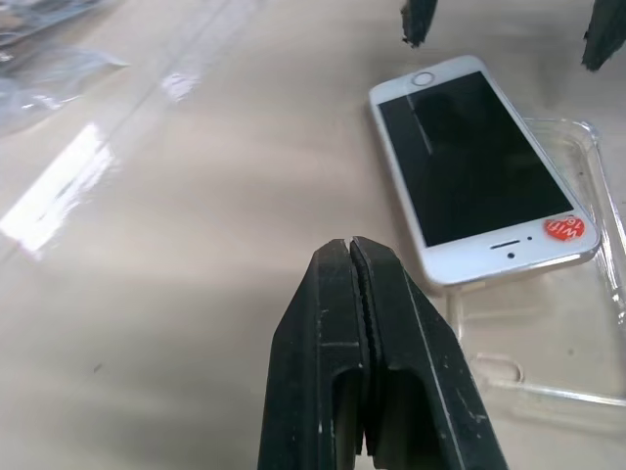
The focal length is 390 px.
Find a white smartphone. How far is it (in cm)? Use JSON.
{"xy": [492, 212], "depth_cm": 13.5}
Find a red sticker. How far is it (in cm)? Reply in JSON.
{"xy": [565, 229], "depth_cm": 12.5}
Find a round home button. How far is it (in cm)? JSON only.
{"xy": [423, 78], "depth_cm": 18.8}
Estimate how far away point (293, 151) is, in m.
0.183
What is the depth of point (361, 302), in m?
0.070
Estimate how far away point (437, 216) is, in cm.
14.0
